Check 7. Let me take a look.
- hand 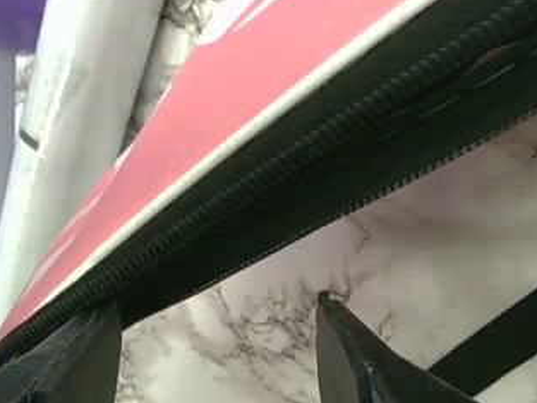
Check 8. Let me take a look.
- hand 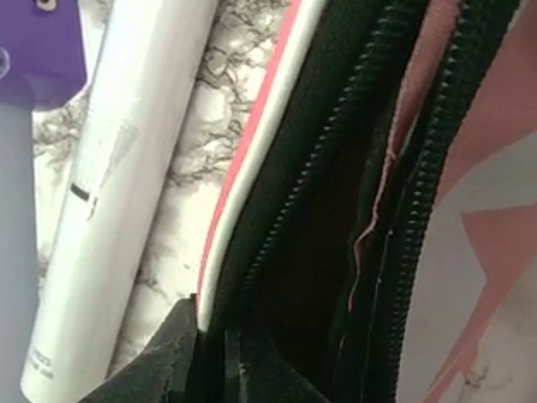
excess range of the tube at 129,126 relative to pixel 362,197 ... 31.5 centimetres
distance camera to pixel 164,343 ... 11.5 centimetres
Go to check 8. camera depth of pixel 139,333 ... 52.3 centimetres
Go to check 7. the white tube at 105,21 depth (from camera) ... 38.3 centimetres
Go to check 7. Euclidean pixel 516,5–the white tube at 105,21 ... 32.4 centimetres
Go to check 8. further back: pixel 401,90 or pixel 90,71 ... pixel 90,71
